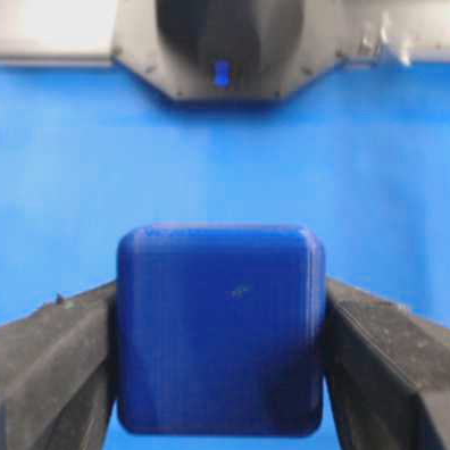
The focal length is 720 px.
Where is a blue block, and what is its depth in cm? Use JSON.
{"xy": [219, 330], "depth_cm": 14.2}
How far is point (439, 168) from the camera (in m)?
0.555
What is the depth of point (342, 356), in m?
0.139
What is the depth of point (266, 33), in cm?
56.8
